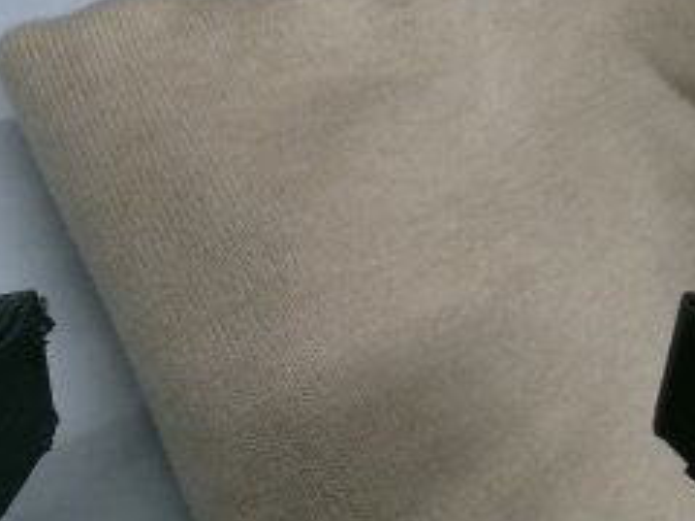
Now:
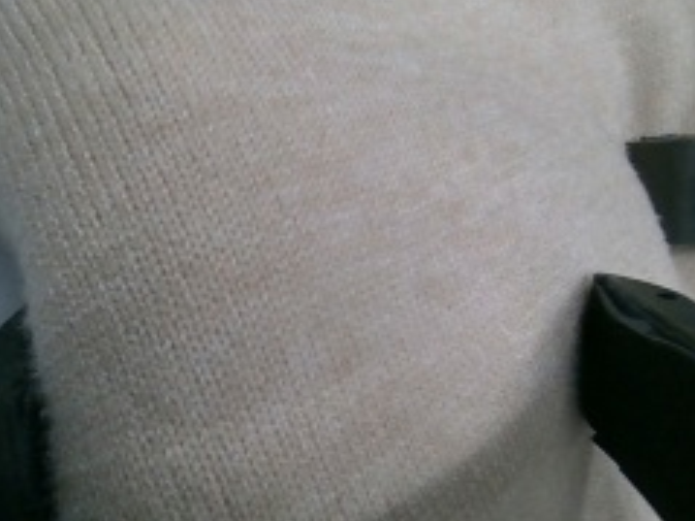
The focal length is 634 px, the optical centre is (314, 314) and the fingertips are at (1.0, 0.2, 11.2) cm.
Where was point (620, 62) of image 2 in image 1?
[646, 156]
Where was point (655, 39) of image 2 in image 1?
[667, 139]
